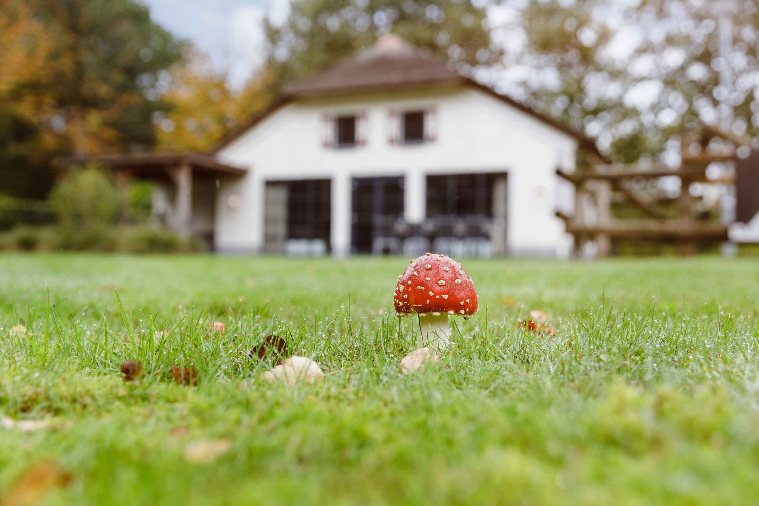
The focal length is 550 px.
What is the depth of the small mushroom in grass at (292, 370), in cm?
163.5
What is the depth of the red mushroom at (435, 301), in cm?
186.3
